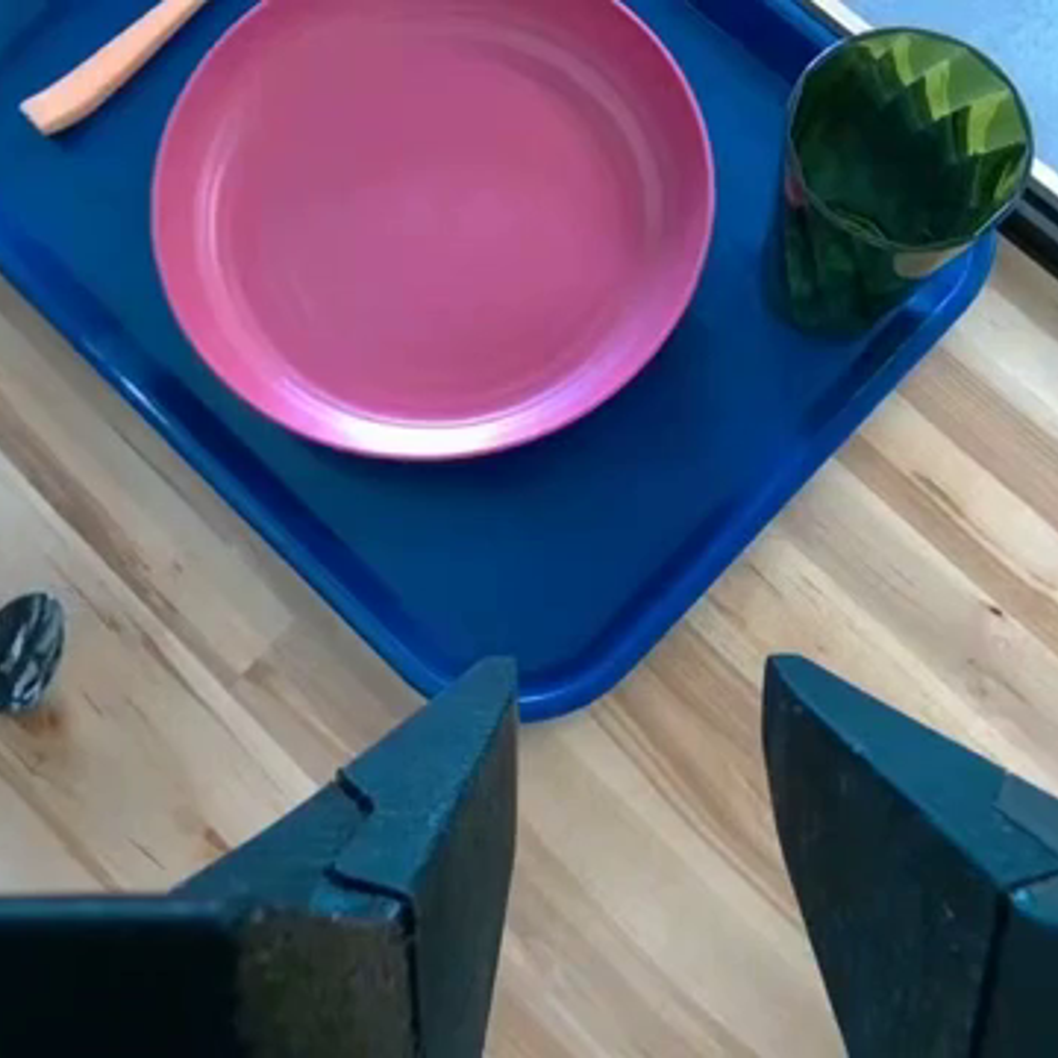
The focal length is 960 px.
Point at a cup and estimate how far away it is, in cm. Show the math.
Location: (906, 116)
Edges: (802, 81), (946, 259)
Apparent size = sqrt((946 - 802)**2 + (259 - 81)**2) = 229 px
Physical size ~ 8.6 cm
Depth = focal length * physical size / apparent size = 960 * 8.6 / 229 = 36.1 cm
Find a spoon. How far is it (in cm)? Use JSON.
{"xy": [19, 642], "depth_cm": 41.0}
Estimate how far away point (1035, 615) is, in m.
0.428
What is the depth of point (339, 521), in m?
0.437
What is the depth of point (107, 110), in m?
0.475
